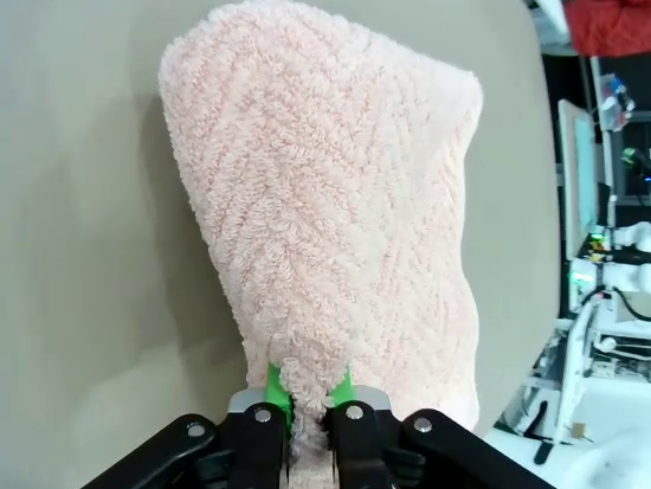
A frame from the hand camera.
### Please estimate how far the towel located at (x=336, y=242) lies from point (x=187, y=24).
~12 centimetres.

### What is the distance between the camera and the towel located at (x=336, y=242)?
~12 centimetres.

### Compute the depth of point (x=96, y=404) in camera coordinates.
~14 centimetres.

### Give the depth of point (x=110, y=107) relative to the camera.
~15 centimetres.

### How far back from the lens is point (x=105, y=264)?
~15 centimetres.

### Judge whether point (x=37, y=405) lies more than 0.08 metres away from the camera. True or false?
True.

